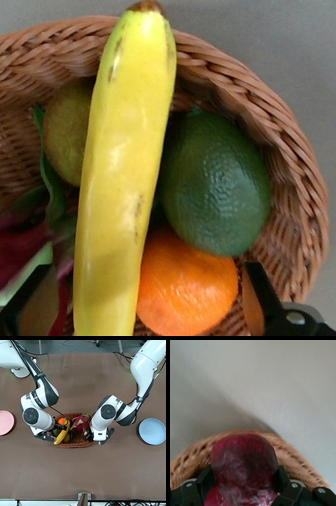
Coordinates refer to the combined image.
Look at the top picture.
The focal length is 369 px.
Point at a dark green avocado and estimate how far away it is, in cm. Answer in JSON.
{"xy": [215, 181], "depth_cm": 19.2}
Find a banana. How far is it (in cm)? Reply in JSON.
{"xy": [119, 186], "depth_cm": 17.8}
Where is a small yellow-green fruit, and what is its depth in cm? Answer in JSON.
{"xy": [66, 129], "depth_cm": 20.7}
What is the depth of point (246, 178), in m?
0.19
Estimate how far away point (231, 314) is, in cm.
24.7
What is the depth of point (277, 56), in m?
0.24
